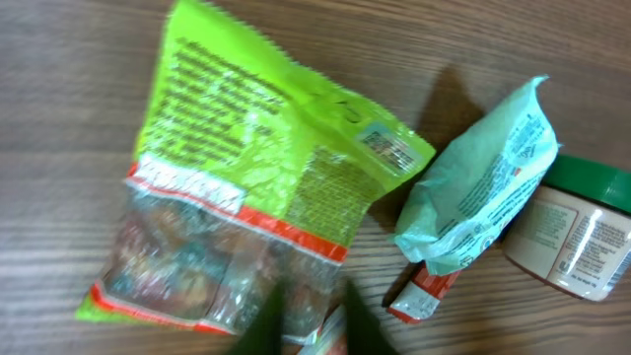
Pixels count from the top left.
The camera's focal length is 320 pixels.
> Which side edge, right or left, would the jar leave the frame through if it took the longest horizontal path out? Format: JSON
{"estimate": "left"}
> Would it be a mistake to describe the jar as being to the left of the pale teal plastic packet at [469, 195] in this photo? Format: JSON
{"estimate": "yes"}
> For someone standing behind the camera and looking the same way, is the pale teal plastic packet at [469, 195] to their right or left? Format: JSON
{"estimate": "right"}
